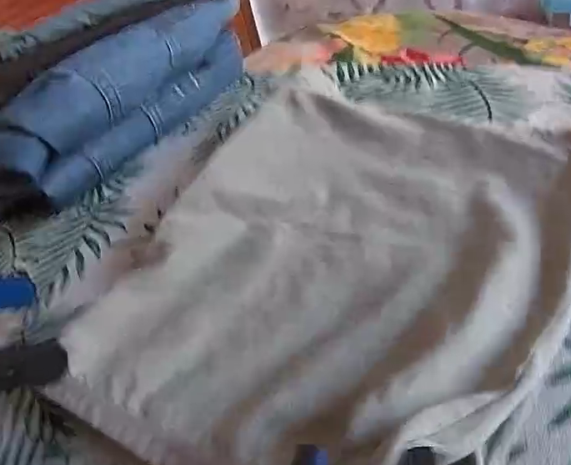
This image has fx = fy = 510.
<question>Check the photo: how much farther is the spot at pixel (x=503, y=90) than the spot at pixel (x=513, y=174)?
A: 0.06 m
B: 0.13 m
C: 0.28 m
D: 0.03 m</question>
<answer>B: 0.13 m</answer>
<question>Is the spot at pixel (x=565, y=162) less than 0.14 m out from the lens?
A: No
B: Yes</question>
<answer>A: No</answer>
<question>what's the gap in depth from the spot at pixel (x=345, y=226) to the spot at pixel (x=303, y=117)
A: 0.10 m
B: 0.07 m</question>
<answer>B: 0.07 m</answer>
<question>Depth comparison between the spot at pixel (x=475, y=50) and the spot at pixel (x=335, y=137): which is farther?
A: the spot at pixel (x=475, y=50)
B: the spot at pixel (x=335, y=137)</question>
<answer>A: the spot at pixel (x=475, y=50)</answer>
